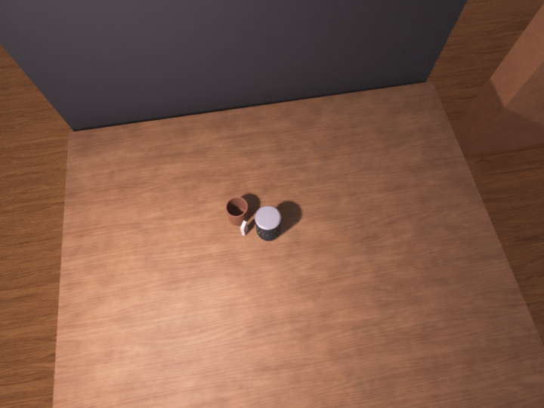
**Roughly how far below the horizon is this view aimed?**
66 degrees

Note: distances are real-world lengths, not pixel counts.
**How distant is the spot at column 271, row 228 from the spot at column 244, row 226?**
4 in

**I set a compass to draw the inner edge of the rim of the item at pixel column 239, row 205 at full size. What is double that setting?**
2 in

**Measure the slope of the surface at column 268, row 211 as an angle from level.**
0 degrees

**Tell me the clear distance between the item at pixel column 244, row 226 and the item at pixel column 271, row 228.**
1 in

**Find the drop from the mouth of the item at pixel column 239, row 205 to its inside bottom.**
3 in

